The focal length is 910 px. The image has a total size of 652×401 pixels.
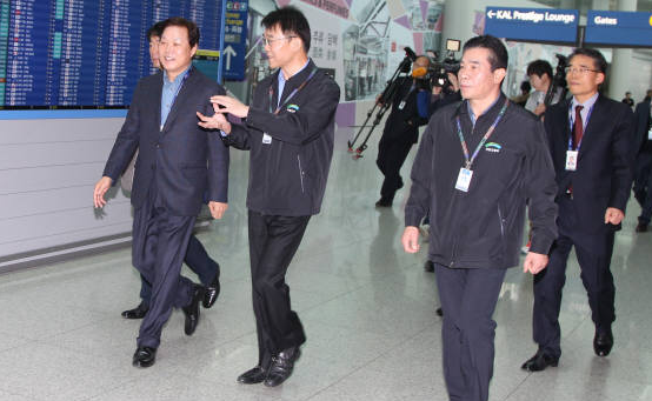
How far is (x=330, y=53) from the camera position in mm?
20300

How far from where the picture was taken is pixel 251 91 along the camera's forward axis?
17.7m

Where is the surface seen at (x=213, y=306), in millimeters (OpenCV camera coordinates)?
(-673, 635, 5483)

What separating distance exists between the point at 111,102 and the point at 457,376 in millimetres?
3794

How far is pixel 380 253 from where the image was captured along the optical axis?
7.55m

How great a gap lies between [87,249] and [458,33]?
18659mm

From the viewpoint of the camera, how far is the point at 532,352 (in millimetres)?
4984

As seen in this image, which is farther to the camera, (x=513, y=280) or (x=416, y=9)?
(x=416, y=9)

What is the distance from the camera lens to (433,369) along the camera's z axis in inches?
179

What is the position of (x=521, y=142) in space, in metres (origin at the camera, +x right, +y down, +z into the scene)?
(0.73, -0.22, 3.41)

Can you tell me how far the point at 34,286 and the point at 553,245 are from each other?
3.09m

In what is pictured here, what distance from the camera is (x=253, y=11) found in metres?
17.5

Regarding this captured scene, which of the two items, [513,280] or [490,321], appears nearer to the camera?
[490,321]

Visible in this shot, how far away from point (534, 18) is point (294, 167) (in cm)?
1314

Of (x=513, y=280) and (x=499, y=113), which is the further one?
(x=513, y=280)

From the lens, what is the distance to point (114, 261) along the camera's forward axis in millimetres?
6392

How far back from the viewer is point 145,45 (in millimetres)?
6707

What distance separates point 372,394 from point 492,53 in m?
1.63

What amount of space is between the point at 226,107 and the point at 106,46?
3.03m

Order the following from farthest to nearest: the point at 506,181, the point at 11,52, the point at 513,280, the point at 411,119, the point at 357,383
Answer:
the point at 411,119
the point at 513,280
the point at 11,52
the point at 357,383
the point at 506,181

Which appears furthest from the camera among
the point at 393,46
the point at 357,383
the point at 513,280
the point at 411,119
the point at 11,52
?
the point at 393,46

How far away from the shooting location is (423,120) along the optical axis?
30.5ft

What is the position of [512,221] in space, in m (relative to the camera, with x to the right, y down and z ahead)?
(0.70, 0.08, 3.44)
